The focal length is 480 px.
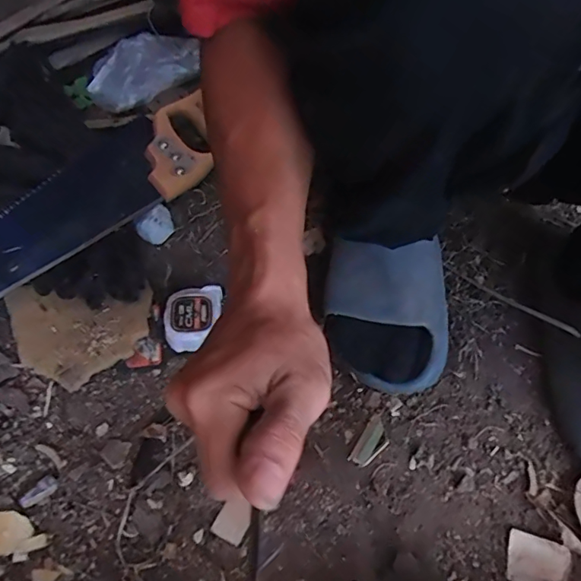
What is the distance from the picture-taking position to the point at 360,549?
0.403 m

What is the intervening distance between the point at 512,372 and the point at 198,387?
38.1 centimetres

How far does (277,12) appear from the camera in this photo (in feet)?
0.926

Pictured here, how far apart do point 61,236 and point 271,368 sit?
36.7cm

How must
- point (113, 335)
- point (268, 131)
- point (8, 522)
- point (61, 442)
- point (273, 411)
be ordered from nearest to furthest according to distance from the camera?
1. point (273, 411)
2. point (268, 131)
3. point (8, 522)
4. point (61, 442)
5. point (113, 335)

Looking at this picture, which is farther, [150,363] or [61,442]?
[150,363]

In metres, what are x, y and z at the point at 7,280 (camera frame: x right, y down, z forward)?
(-0.278, -0.009, 0.463)

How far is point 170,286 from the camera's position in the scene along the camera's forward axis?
0.537 meters

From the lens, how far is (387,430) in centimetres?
46.1

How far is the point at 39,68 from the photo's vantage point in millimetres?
637

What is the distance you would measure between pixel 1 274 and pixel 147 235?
0.159 meters

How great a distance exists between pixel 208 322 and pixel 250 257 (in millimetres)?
213

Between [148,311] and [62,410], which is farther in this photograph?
[148,311]

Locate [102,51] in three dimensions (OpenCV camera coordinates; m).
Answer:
(-0.285, -0.362, 0.715)

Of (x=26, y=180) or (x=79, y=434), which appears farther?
(x=26, y=180)

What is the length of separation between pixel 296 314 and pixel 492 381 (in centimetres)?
30.9

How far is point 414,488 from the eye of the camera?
431mm

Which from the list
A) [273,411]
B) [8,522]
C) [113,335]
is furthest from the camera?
[113,335]

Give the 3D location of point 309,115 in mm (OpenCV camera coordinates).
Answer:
(12, -112, 308)

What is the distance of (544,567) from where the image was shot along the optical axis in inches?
15.87

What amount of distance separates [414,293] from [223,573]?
29.6cm

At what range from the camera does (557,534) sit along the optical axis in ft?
1.369

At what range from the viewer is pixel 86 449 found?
0.435m
